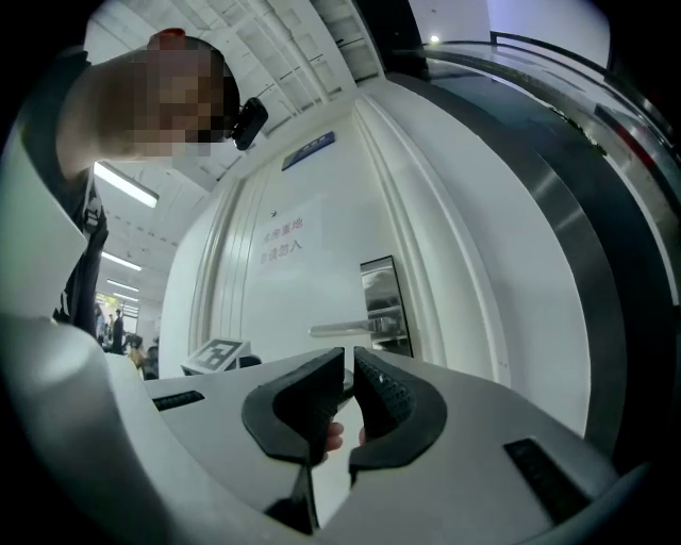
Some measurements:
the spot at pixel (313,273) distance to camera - 390 mm
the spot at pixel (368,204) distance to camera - 383 mm
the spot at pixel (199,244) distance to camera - 877 mm
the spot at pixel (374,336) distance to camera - 270 mm
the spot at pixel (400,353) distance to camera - 238 mm
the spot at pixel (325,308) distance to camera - 344 mm
